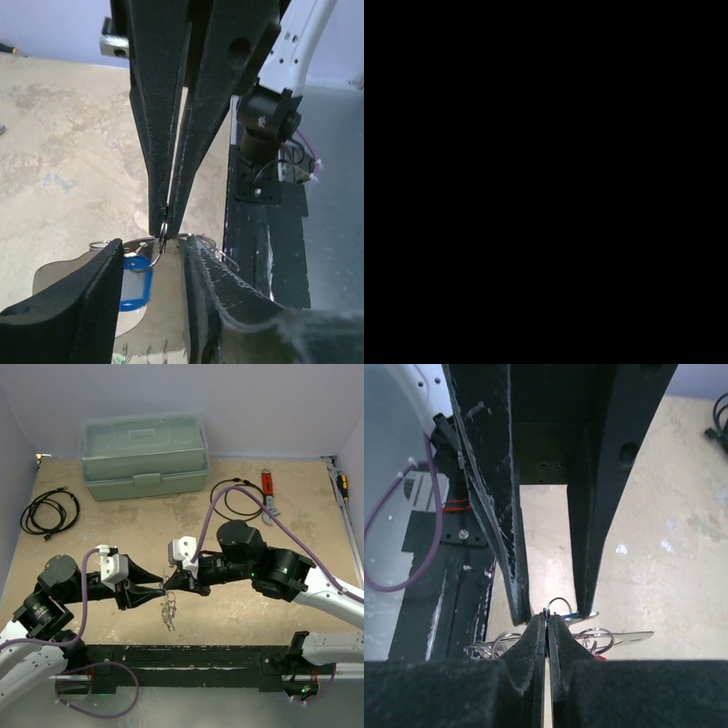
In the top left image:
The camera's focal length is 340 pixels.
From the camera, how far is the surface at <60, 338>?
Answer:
Close to 0.072 m.
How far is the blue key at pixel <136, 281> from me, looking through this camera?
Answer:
0.144 m.
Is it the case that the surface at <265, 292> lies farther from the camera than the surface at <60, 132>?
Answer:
no
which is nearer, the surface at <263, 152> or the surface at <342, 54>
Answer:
The surface at <263, 152> is closest.
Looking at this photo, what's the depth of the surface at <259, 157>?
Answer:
The depth is 0.541 m.
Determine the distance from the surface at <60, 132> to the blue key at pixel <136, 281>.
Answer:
roughly 0.516 m
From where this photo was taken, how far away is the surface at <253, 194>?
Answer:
Approximately 0.518 m.
